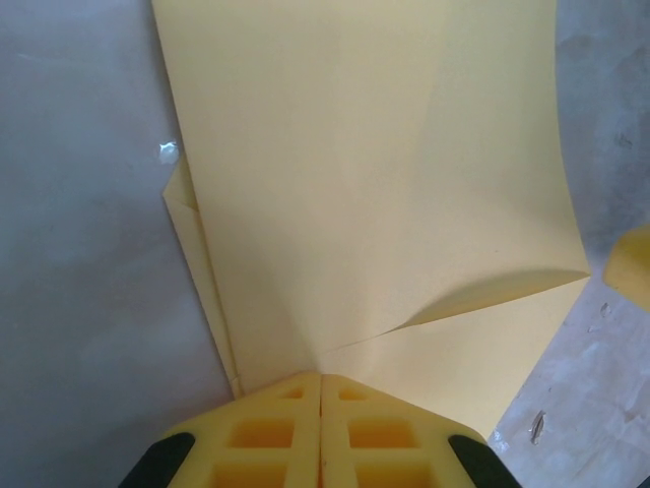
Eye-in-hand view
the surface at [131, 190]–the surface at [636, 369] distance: 25.0 cm
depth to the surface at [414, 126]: 9.3 cm
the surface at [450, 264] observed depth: 11.0 cm
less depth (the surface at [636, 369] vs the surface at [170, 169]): The surface at [170, 169]
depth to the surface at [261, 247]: 7.9 cm
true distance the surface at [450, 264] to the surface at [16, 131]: 9.8 cm
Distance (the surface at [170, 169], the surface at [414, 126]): 5.6 cm
